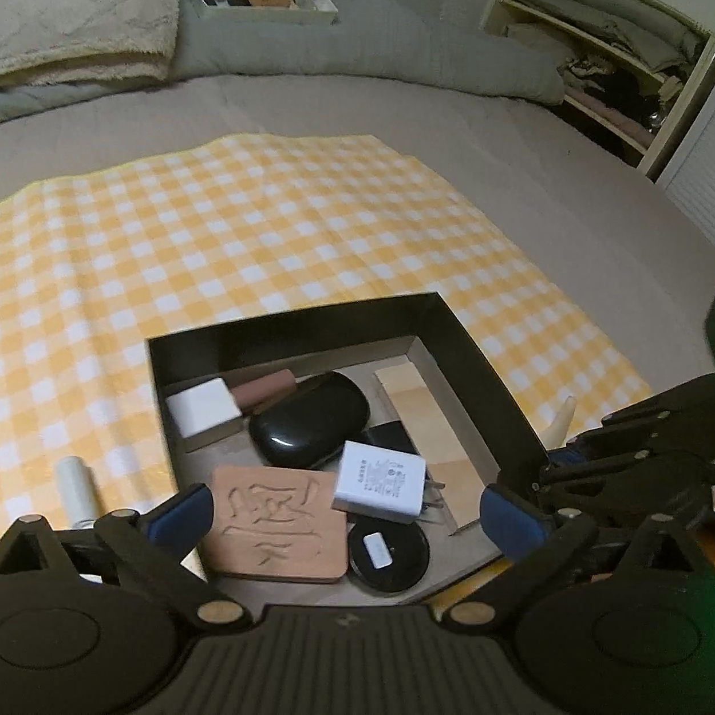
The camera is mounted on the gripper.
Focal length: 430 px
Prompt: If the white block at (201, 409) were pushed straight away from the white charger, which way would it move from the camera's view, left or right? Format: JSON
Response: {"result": "left"}

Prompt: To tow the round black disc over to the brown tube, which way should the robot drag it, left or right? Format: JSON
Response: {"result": "left"}

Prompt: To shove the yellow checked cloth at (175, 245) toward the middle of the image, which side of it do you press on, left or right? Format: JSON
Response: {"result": "left"}

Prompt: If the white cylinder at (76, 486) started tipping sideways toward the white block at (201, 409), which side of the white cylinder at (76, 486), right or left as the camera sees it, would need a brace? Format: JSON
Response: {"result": "right"}

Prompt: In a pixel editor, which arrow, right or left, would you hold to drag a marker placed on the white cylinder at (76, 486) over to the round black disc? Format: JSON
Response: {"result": "right"}

